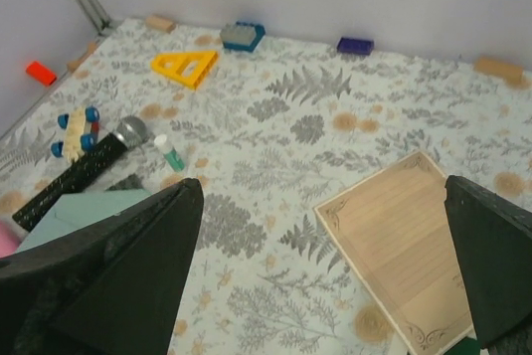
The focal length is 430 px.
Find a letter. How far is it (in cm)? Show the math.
Pixel: (401, 243)
Edges: (369, 177), (469, 332)
Apparent size = √((469 − 369)² + (332 − 177)²) = 184 px
Physical size ≈ 23.7 cm
Depth = focal length × physical size ÷ apparent size = 430 × 23.7 ÷ 184 = 55.4 cm
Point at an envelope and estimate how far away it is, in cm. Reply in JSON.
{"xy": [89, 211], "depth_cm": 61.4}
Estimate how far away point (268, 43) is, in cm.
86.1
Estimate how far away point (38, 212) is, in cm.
63.5
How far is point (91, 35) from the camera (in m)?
1.020
